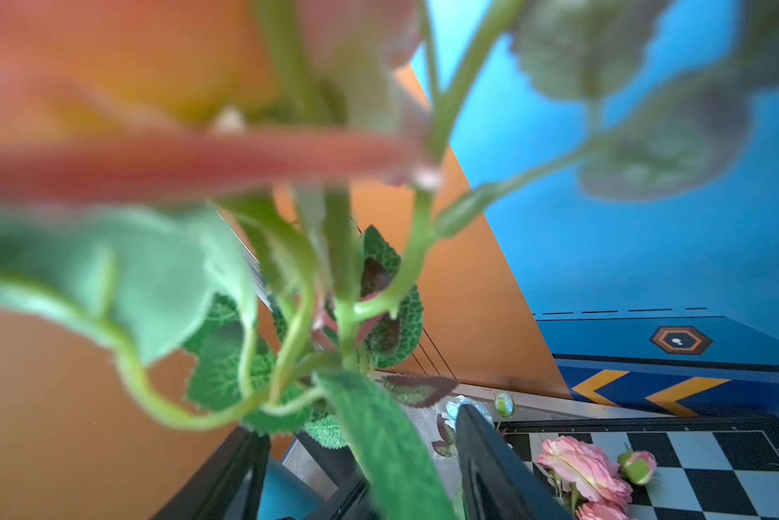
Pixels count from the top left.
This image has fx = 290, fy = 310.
(1) How far into the scene is the pink flower at column 580, row 463, counting from the camera? Give it in centimeters. Number only.
Solution: 30
(2) how much to move the arm left or right and up or down so it lines up with the pink flower at column 580, row 463
Give it in centimeters. Number only. Count left and up as positive.
Solution: [-22, -22]
